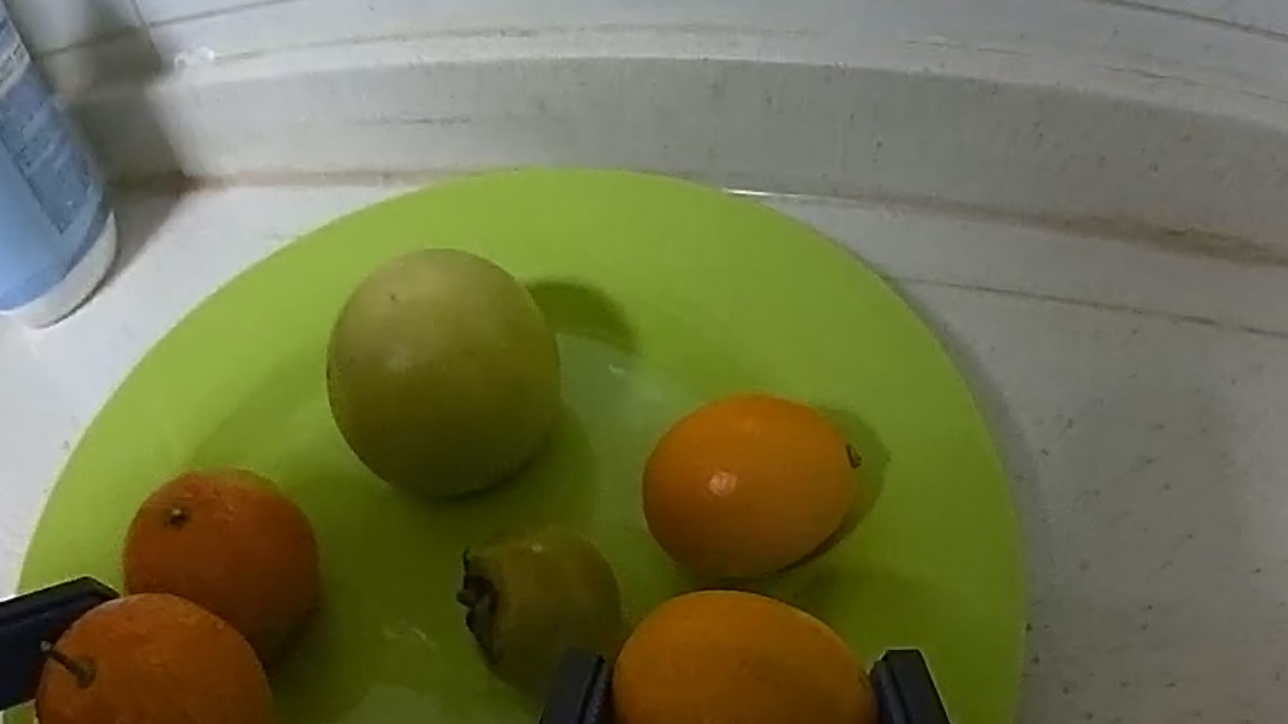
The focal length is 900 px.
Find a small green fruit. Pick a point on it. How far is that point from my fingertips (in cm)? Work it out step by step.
Where the fingertips would meet: at (747, 681), depth ≈ 12.9 cm
Small green fruit: at (538, 592), depth ≈ 14.5 cm
Forward = object depth − fingertip depth = 14.5 − 12.9 = 1.6 cm
Right of the fingertips ≈ -3.5 cm
Down from the fingertips ≈ -1.0 cm
Total distance = √(forward² + right² + down²) = √(1.6² + (-3.5)² + (-1.0)²) = 4.0 cm
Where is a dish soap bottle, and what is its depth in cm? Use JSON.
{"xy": [45, 244], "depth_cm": 22.8}
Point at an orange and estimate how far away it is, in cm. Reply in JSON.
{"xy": [740, 704], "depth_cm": 10.3}
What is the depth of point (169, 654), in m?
0.12
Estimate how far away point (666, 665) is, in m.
0.11
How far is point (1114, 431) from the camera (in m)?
0.19
